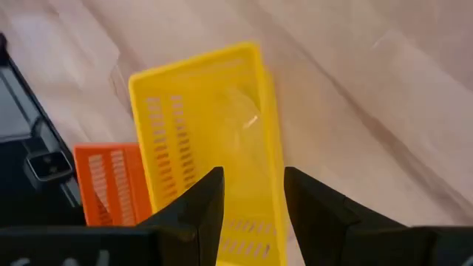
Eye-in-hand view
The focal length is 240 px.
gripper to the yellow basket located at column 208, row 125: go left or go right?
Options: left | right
left

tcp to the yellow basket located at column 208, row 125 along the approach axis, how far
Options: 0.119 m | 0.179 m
0.119 m

